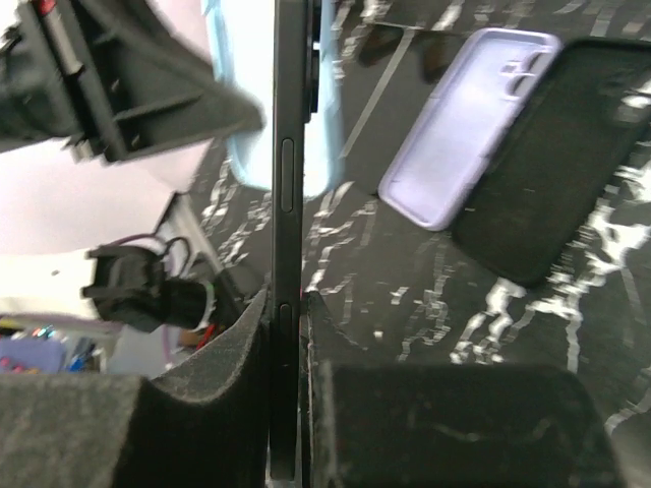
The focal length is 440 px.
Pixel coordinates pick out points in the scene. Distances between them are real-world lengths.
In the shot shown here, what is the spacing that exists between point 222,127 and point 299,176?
14.5 cm

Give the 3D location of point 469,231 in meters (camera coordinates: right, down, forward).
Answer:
(0.098, -0.009, 0.305)

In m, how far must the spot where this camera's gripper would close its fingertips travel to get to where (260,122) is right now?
0.121

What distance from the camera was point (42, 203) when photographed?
670 mm

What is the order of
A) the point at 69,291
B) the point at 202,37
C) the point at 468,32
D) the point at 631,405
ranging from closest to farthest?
the point at 631,405, the point at 468,32, the point at 69,291, the point at 202,37

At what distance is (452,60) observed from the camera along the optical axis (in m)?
0.364

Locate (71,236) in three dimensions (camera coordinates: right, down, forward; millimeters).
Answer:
(-423, -13, 717)

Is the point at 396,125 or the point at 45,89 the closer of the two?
the point at 45,89

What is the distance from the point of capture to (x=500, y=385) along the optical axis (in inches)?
1.32

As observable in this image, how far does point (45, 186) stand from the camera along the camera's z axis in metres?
0.659

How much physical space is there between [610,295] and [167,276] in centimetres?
43.8

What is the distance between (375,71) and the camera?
439 mm

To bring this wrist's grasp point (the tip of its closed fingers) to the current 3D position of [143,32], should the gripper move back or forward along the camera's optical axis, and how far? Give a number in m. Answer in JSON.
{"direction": "forward", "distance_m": 0.079}

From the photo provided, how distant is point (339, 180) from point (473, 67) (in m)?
0.154

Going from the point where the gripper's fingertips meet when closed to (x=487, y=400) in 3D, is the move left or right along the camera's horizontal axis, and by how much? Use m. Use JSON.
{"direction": "right", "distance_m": 0.025}

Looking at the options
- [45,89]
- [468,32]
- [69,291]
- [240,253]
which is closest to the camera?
[45,89]

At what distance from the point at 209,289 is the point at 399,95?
318 mm

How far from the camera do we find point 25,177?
64.0cm

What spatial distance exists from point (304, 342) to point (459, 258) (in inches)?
9.06

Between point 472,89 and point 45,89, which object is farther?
point 472,89

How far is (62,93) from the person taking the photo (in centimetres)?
22.4

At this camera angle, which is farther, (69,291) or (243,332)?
(69,291)

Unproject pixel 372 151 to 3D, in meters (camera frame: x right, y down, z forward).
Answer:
(0.043, -0.084, 0.406)

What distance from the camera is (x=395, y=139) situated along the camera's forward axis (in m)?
0.387

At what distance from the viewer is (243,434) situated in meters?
0.061

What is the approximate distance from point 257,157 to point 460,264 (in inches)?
6.22

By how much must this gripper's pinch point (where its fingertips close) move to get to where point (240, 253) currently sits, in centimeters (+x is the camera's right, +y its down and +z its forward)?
(-9.3, -0.7, 39.6)
